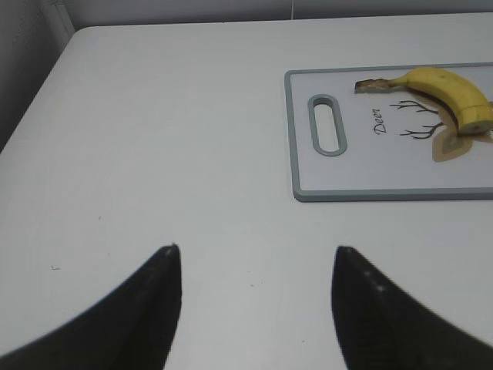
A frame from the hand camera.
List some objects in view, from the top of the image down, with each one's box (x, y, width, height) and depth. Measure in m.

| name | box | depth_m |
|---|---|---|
| gray cutting board | [285, 64, 208, 138] | 0.443 |
| yellow banana | [355, 67, 138, 68] | 0.433 |

